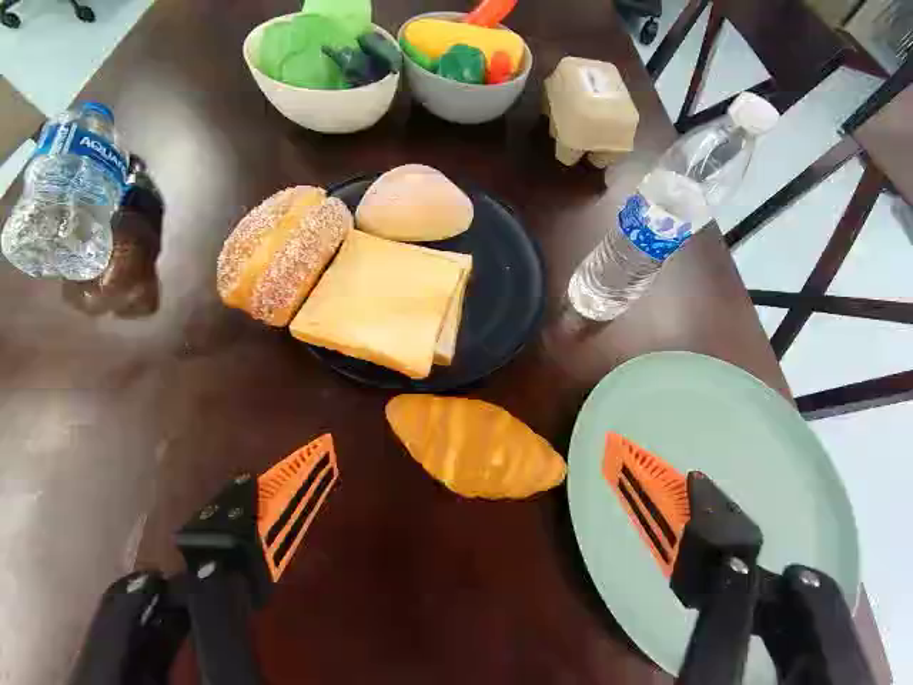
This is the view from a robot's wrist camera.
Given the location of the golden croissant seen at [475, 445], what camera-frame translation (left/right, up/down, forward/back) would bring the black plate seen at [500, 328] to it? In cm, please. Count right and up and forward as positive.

(-2.4, -8.8, -8.3)

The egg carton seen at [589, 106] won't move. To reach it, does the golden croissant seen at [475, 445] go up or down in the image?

up

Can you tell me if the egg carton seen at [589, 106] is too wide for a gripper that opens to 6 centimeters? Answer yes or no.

Yes.

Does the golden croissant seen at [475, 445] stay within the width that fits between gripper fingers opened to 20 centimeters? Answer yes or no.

Yes.

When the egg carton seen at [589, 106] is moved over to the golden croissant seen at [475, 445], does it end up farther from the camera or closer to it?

closer

